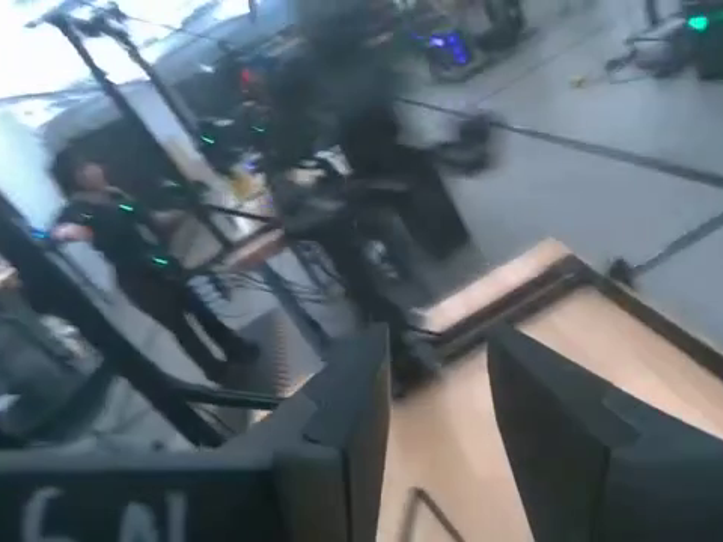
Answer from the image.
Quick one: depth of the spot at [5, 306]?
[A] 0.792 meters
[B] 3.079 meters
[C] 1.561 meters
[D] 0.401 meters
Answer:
B
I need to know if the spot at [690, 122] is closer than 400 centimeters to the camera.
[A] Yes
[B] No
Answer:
A
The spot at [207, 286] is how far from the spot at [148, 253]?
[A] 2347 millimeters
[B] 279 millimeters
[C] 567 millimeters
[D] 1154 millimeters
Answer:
B
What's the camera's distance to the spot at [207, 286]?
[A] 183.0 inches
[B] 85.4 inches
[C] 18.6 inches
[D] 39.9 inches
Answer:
B
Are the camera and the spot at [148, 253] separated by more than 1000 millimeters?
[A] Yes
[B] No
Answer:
A
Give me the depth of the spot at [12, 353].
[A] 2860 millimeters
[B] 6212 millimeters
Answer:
A
